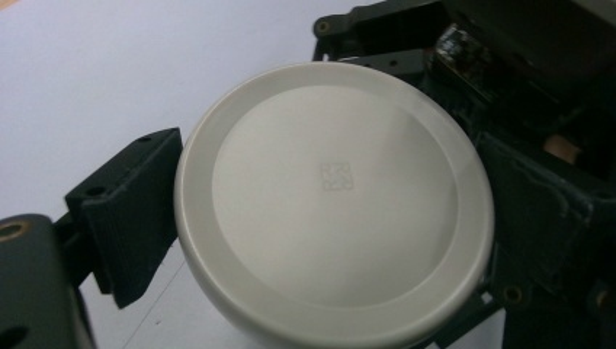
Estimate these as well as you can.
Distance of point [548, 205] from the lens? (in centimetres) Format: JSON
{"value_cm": 6.6}
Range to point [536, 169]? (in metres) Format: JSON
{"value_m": 0.069}
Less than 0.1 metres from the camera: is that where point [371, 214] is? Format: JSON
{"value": true}
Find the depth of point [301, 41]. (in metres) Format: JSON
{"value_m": 0.331}
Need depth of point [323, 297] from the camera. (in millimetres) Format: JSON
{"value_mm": 67}
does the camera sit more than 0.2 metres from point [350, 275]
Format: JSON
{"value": false}
